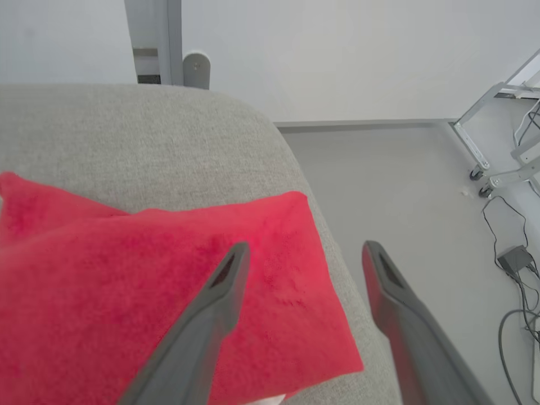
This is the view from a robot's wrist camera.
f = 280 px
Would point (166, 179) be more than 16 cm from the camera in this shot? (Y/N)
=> Y
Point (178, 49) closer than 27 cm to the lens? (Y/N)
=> N
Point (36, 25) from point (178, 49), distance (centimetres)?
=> 19.6 cm
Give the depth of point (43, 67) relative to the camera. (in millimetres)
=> 375 mm
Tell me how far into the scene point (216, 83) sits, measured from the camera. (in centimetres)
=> 58.1 cm
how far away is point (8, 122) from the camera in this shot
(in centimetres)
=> 26.0 cm
